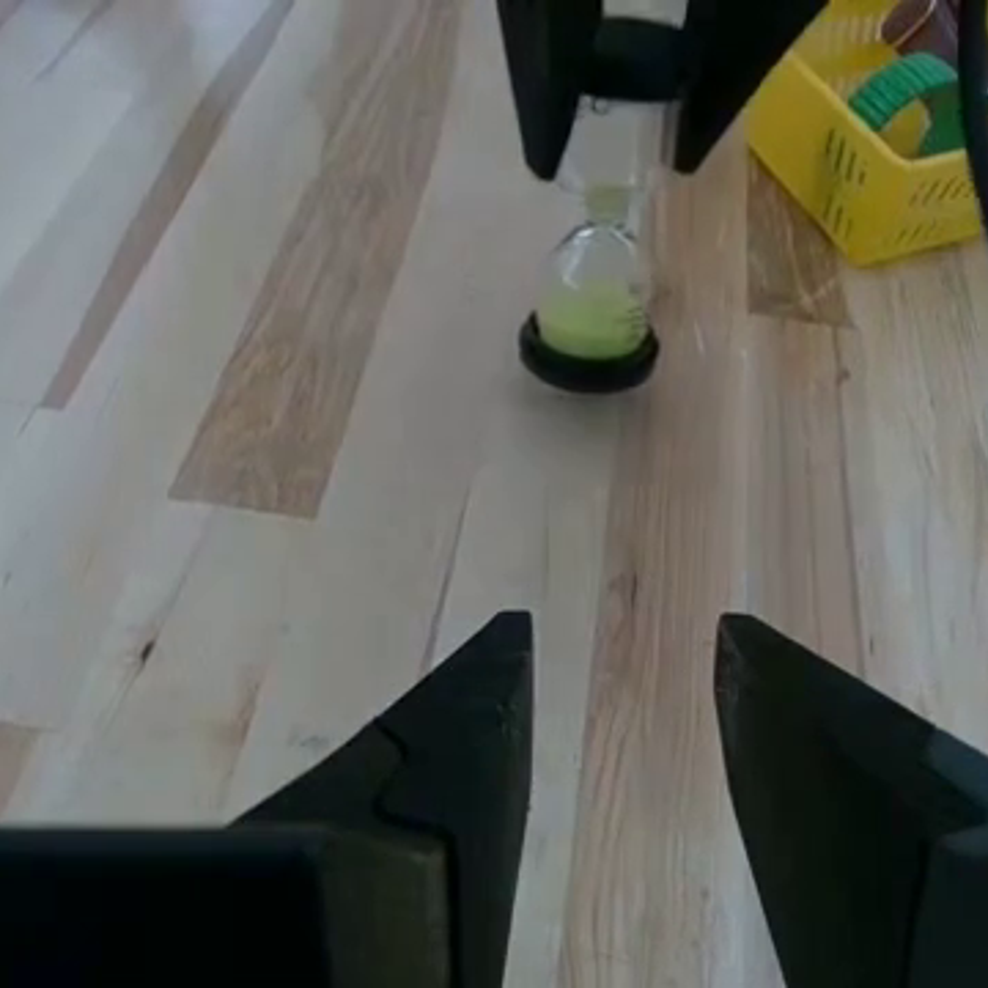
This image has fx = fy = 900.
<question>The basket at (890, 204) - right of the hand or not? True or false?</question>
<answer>true</answer>
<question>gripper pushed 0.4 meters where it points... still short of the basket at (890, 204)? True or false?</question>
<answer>false</answer>
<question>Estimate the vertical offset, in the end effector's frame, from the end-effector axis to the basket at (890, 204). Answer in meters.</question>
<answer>up by 0.042</answer>
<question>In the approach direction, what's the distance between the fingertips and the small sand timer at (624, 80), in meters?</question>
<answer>0.145</answer>
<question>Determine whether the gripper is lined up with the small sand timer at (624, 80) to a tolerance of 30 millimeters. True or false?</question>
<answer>false</answer>
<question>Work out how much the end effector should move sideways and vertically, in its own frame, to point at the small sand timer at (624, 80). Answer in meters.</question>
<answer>right by 0.009, then up by 0.074</answer>
